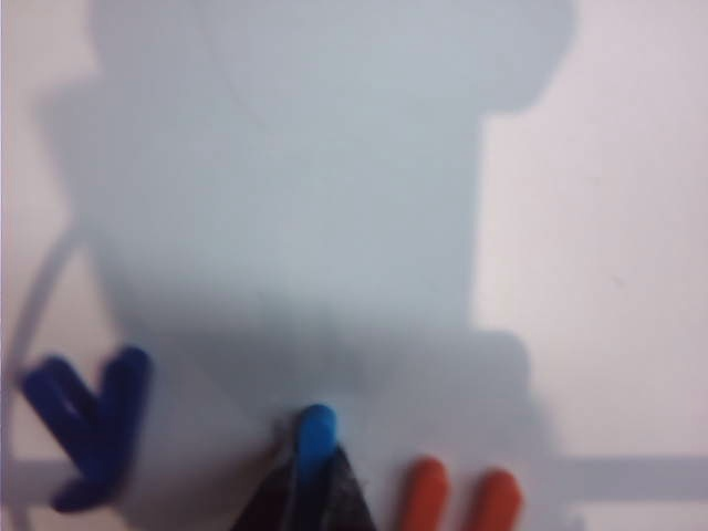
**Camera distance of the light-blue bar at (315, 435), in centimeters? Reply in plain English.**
Looks like 9.4 cm.

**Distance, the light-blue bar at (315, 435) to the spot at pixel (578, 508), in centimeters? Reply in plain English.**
Just about 5.8 cm.

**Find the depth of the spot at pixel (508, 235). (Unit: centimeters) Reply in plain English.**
9.3 cm.

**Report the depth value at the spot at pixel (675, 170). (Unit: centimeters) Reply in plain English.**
I'd estimate 9.1 cm.

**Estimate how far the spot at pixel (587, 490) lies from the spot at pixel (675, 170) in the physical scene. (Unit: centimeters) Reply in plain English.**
It comes to 6.6 cm.

